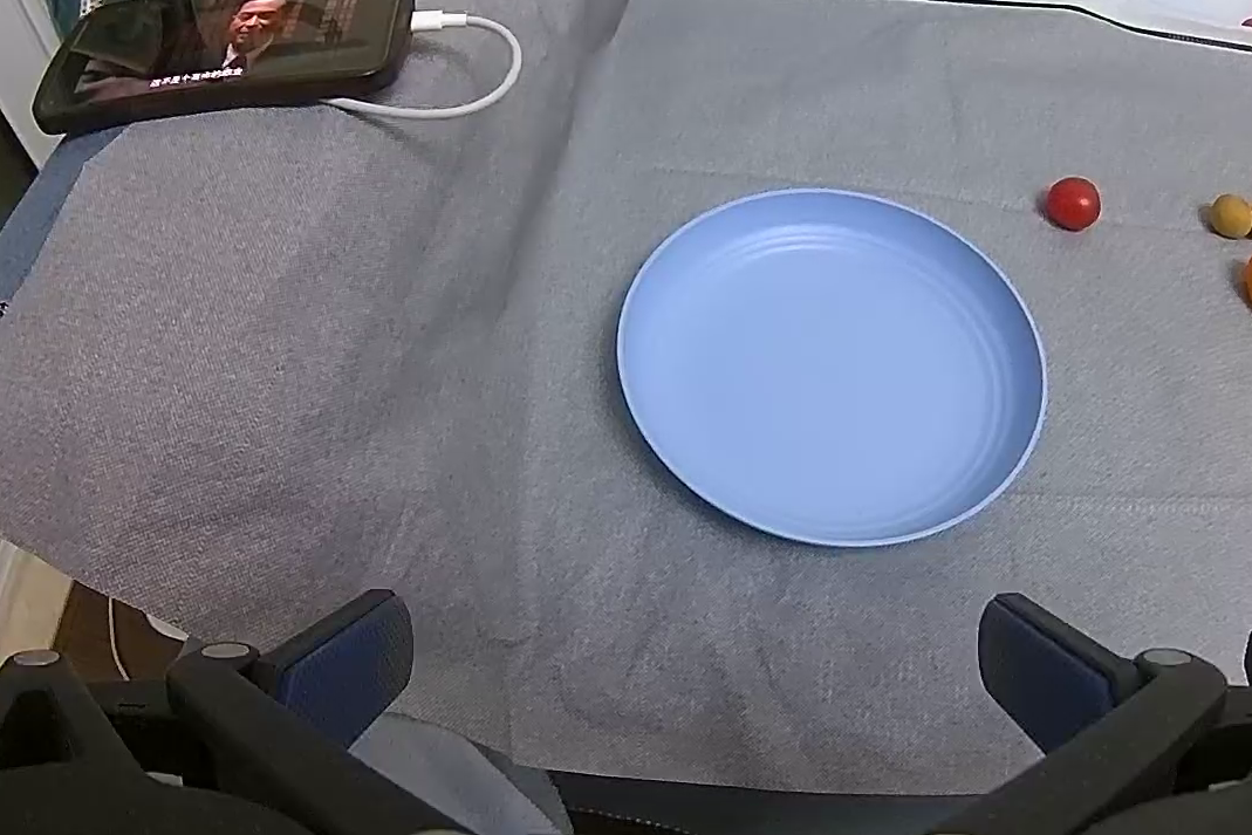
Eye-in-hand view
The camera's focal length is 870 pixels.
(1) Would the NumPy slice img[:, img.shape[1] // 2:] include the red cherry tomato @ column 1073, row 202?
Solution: yes
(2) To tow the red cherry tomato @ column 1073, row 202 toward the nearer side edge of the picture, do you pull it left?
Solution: no
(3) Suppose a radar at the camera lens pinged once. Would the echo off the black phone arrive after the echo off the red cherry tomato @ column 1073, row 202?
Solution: no
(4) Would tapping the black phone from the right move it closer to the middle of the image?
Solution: no
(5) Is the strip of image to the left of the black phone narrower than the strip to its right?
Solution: yes
